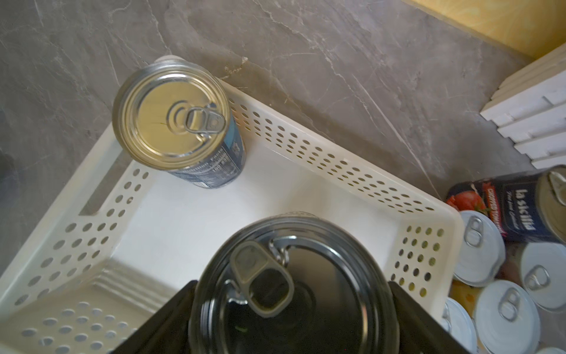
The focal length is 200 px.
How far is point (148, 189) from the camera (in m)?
0.246
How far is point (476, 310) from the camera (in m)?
0.207
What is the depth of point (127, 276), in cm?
23.1
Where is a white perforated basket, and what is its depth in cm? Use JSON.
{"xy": [95, 270], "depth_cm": 22.3}
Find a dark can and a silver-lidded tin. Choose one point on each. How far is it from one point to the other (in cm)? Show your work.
Dark can: at (521, 201), depth ≈ 19.8 cm
Silver-lidded tin: at (175, 129), depth ≈ 15.7 cm
Gap in the image plane ≈ 32.7 cm
Depth gap = 19.8 - 15.7 = 4.1 cm
Straight-line distance = √(gap in the image plane² + depth gap²) = √(32.7² + 4.1²) = 33.0 cm
